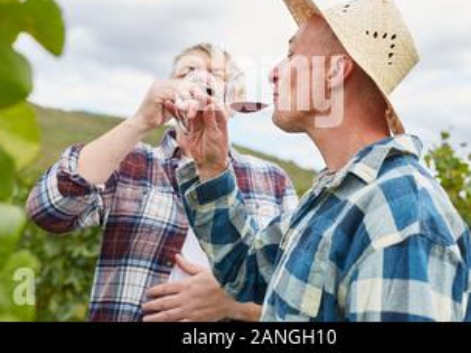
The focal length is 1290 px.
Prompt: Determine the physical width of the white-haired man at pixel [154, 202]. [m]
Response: 0.56 m.

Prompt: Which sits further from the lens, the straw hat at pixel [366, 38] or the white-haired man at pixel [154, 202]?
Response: The white-haired man.

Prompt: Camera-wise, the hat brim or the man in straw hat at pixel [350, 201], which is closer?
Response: The man in straw hat.

